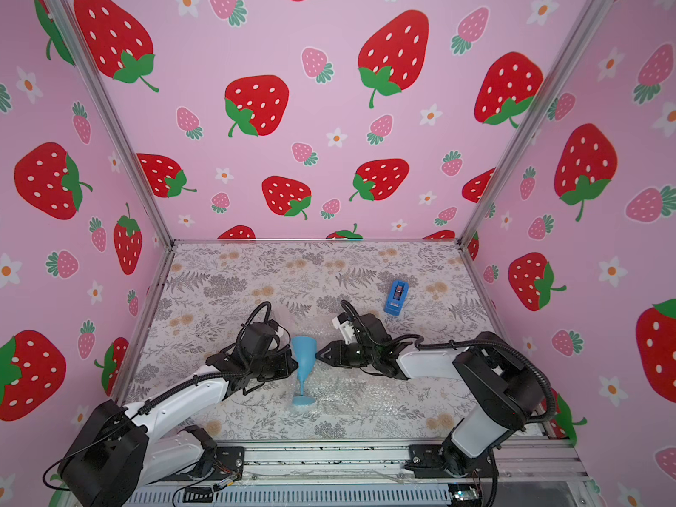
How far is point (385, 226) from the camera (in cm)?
122.9
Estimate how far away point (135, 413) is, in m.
0.45
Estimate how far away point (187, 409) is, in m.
0.51
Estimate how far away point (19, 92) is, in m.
0.61
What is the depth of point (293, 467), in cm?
75.8
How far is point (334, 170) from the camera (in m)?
1.04
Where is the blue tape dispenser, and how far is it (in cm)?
(397, 293), 102.6 cm
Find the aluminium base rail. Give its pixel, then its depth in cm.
(274, 473), 74.5 cm
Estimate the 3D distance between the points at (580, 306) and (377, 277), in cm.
57.3
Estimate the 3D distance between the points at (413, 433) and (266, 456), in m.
0.38
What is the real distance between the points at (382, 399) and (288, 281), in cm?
49.1
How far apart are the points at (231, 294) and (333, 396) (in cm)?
48.3
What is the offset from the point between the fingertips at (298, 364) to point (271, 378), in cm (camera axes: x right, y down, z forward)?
-6.4, 1.3, -7.6
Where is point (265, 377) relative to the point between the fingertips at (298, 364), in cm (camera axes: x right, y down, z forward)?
-7.6, -0.1, -10.8
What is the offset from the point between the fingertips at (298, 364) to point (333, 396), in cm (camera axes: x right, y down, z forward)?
9.6, 9.3, 1.8
